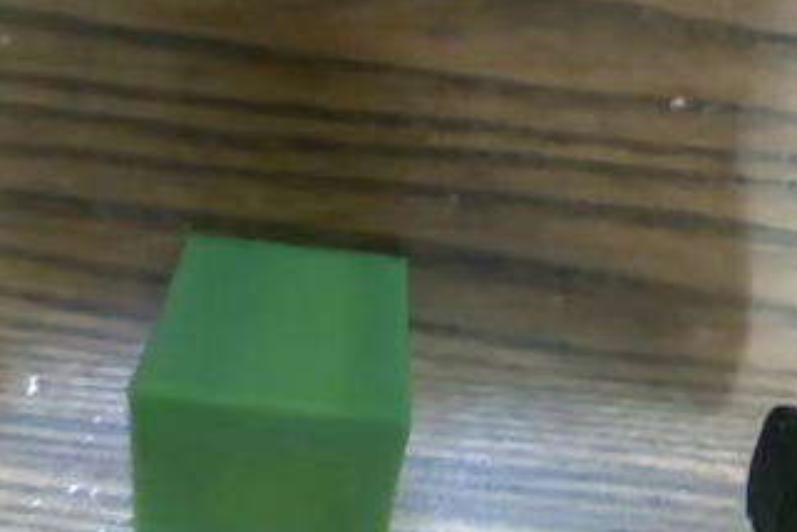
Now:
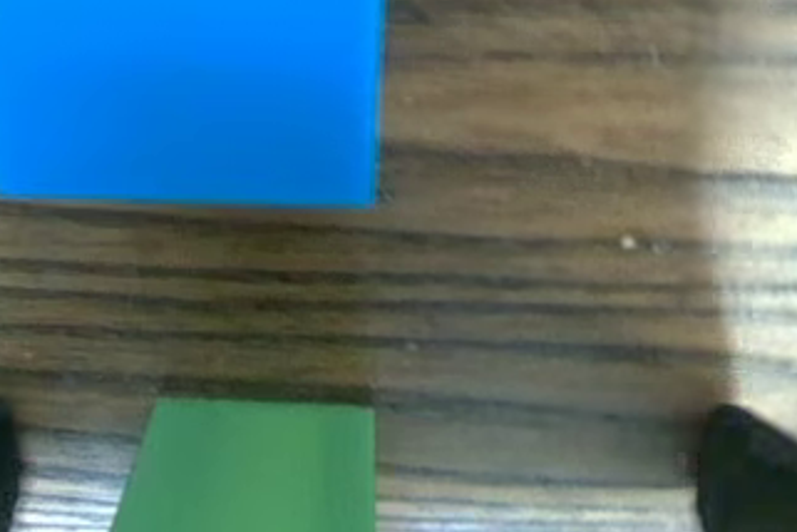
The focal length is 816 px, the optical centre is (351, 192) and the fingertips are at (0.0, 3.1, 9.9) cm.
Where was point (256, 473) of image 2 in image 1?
[291, 305]
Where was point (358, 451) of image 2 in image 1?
[391, 295]
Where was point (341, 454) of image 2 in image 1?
[373, 297]
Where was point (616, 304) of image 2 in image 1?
[660, 167]
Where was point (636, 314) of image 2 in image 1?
[679, 179]
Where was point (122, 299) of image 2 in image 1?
[162, 128]
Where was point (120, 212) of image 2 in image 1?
[170, 32]
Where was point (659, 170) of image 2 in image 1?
[718, 27]
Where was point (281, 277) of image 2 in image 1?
[327, 114]
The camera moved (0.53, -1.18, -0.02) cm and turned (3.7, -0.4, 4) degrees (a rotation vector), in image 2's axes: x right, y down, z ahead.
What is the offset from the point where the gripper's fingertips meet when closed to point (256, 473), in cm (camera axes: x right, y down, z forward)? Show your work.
Same point in image 1: (291, 305)
Lens distortion: small
Corrected for the turn = (291, 305) rotated by (-3.7, 0.4, -4) degrees = (306, 363)
Disparity in y = 363 - 473 = -110 px
Pixels from centre = 363 - 192 = 171 px
Depth = (focal length × move down - pixels from centre × move ahead) / disparity = (816 × (-1.18) - 171 × (-0.02)) / (-110) = (-962.88 - (-3.42)) / (-110) = -959.46 / (-110) = 8.7 cm
Right of the camera = (x - centre x) × depth / focal length = (256 - 351) × 8.7 / 816 = -1.0 cm
Down from the camera = (y - centre y) × depth / focal length = (473 - 192) × 8.7 / 816 = 3.0 cm
From the fingertips = (right, down, depth) - fingertips = (-1.0, 3.0, 8.7) - (0.0, 3.1, 9.9) = (-1.0, -0.1, -1.2) cm
Between the fingers? yes
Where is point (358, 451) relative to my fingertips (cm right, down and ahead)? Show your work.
Same point in image 1: (391, 295)
Lens distortion: small
Corrected for the turn = (391, 295) rotated by (-3.7, 0.4, -4) degrees = (406, 346)
Disparity in y = 346 - 451 = -105 px
Pixels from centre = 346 - 192 = 154 px
Depth = (focal length × move down - pixels from centre × move ahead) / disparity = (816 × (-1.18) - 154 × (-0.02)) / (-105) = (-962.88 - (-3.08)) / (-105) = -959.8 / (-105) = 9.1 cm
Right of the camera = (x - centre x) × depth / focal length = (358 - 351) × 9.1 / 816 = 0.1 cm
Down from the camera = (y - centre y) × depth / focal length = (451 - 192) × 9.1 / 816 = 2.9 cm
From the fingertips = (right, down, depth) - fingertips = (0.1, 2.9, 9.1) - (0.0, 3.1, 9.9) = (0.1, -0.2, -0.8) cm
Between the fingers? yes
